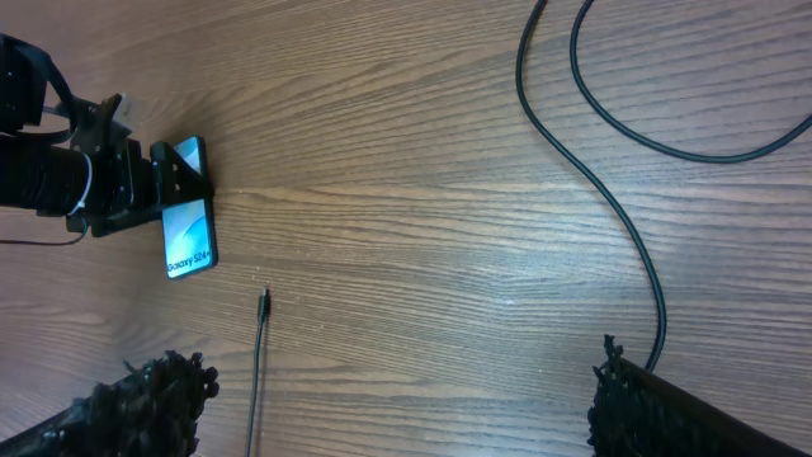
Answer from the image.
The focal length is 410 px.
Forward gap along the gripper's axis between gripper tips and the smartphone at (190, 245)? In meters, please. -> I'd say 0.337 m.
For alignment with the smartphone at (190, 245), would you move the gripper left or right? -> Going by the photo, left.
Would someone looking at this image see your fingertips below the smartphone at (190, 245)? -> Yes.
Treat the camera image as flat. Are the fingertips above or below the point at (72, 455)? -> In the camera image, the fingertips are above the point at (72, 455).
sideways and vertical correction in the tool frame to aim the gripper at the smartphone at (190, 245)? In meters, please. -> Move the gripper 0.240 m left and 0.140 m down.
